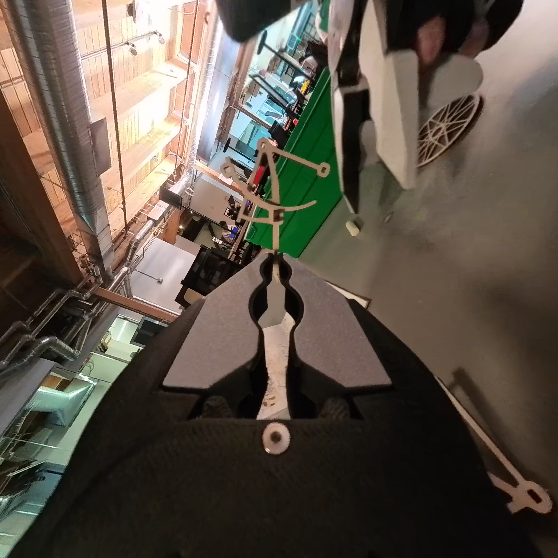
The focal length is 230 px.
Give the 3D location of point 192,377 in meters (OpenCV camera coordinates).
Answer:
(-0.024, 0.028, 0.066)

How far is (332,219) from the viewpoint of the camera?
0.358 meters

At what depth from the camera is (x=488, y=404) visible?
10.0 cm

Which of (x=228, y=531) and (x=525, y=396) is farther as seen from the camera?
(x=525, y=396)

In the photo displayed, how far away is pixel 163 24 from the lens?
4.102m

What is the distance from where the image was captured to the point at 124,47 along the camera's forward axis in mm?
3494

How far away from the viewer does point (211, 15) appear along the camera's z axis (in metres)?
4.152

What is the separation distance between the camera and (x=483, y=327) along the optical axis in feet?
0.375

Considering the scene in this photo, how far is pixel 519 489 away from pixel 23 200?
399.1cm

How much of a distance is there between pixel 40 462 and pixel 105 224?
510.2cm

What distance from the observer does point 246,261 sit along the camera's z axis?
3.740 metres

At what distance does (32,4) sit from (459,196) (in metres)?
2.933

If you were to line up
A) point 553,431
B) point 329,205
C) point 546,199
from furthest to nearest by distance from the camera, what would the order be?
point 329,205 > point 546,199 > point 553,431

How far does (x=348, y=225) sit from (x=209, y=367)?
0.815 ft

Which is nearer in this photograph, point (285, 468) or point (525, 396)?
point (285, 468)

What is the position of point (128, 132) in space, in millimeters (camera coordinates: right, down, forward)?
(-2914, -2840, 4535)

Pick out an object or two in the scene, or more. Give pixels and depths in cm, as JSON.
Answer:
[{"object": "grey counter", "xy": [452, 271], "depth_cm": 14.1}, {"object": "spoked wooden wheel", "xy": [447, 130], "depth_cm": 20.0}]

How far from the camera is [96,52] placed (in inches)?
119.59
